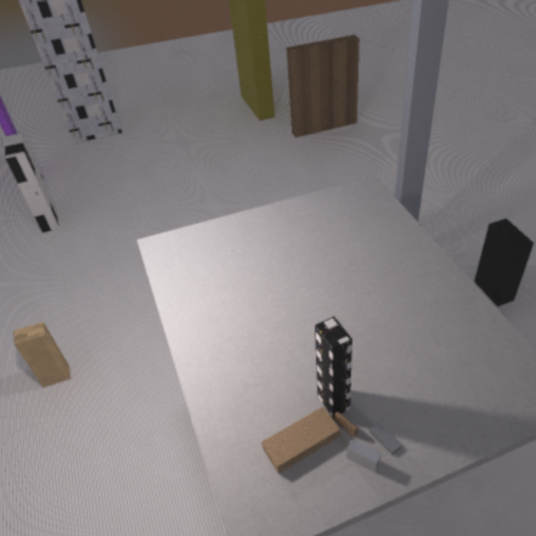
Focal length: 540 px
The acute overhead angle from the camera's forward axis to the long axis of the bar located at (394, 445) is 30°.
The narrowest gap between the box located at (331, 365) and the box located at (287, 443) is 1.1 cm.
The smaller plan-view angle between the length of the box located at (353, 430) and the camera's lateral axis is 48°.
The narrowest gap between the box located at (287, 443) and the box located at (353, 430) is 1.1 cm.
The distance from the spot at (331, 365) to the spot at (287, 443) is 20.4 cm.
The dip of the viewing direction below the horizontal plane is 43°.
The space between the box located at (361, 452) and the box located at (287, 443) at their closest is 3.9 cm.
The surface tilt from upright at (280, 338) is 90°.
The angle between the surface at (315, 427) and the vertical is 90°.
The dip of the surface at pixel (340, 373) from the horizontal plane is 90°.
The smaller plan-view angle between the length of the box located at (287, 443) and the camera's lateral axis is 29°.
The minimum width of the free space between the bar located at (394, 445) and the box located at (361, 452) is 3.3 cm.
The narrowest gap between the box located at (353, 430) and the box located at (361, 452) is 2.9 cm.
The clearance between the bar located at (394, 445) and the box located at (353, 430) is 2.7 cm.
